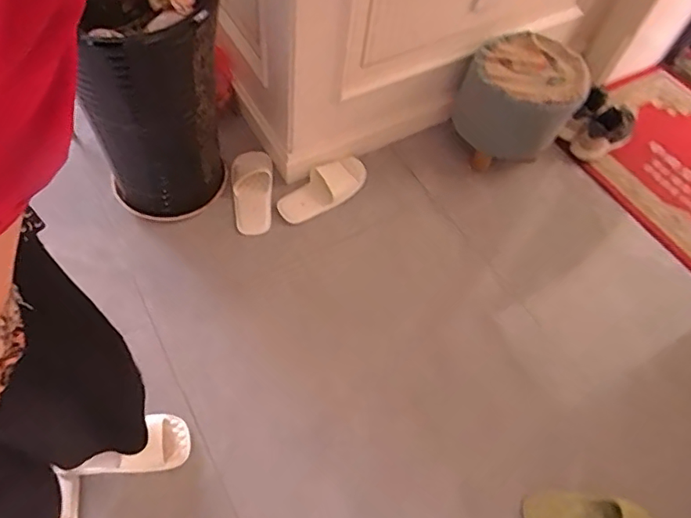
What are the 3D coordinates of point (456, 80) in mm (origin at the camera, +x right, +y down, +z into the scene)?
(302, -487, 1461)

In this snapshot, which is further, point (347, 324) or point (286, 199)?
point (286, 199)

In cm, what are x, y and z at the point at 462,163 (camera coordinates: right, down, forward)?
(33.0, -26.9, 151.3)

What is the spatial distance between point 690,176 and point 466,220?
2.197 feet

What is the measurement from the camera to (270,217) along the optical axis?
1361mm

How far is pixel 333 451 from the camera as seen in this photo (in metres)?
1.104

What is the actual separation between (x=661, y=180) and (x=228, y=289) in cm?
130.7

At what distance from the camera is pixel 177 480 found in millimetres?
1025

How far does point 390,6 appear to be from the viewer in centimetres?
122.3

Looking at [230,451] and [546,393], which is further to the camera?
[546,393]

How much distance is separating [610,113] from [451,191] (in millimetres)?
579

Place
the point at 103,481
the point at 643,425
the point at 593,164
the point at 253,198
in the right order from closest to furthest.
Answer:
the point at 103,481 < the point at 643,425 < the point at 253,198 < the point at 593,164

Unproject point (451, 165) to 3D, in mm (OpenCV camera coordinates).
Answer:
(301, -268, 1531)

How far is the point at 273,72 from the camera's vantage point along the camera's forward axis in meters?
1.296

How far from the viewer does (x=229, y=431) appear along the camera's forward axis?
1105 millimetres

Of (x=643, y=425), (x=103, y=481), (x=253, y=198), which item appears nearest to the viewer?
(x=103, y=481)

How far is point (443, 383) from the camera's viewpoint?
1.226 meters

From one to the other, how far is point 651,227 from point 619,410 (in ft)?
1.840

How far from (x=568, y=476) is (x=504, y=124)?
855 millimetres

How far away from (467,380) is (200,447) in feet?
2.014

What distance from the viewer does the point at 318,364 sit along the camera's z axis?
1.209 metres

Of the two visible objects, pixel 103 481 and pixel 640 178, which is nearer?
pixel 103 481

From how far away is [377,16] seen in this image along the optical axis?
122.3 centimetres
